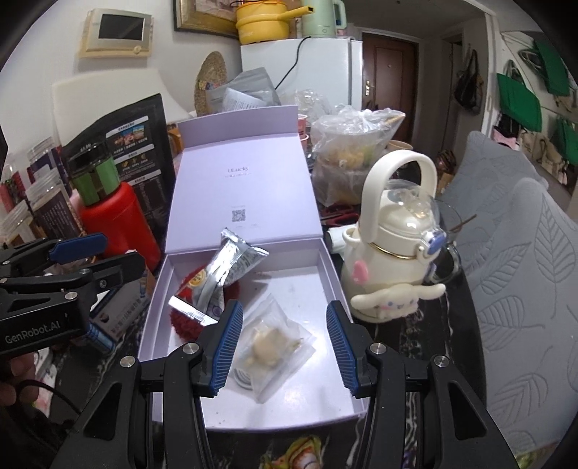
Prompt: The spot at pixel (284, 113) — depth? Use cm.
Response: 34.7cm.

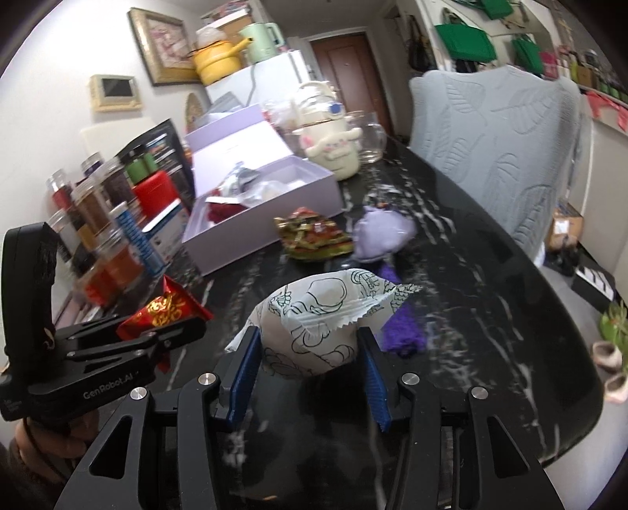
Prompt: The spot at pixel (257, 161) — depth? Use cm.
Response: 47.6cm.

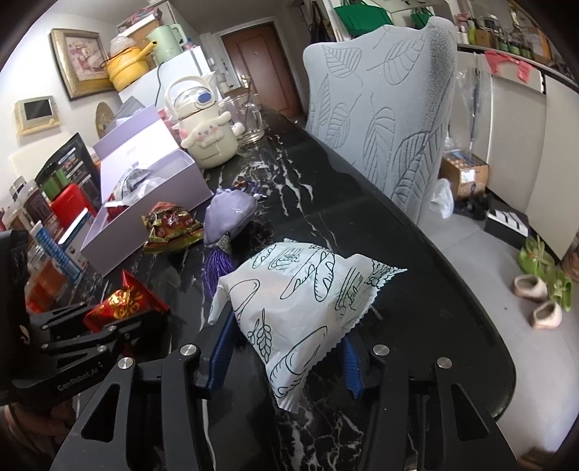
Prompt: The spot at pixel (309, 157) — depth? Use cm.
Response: 30.7cm.

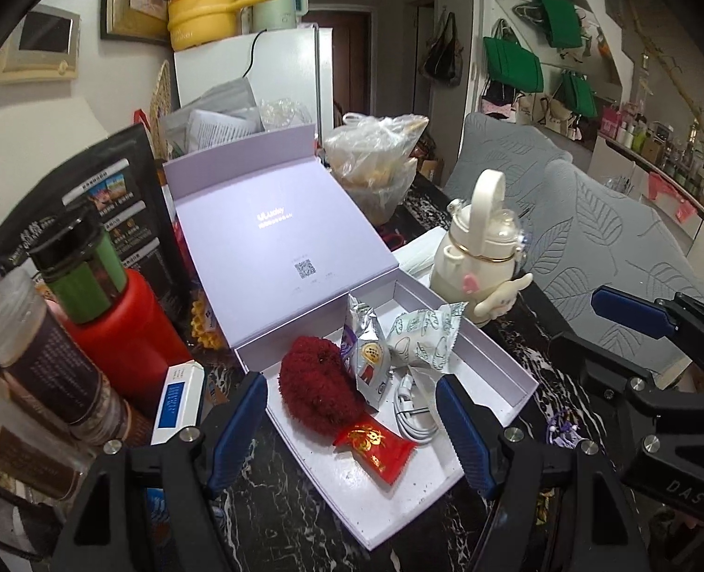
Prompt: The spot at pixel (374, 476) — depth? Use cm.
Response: 22.2cm.

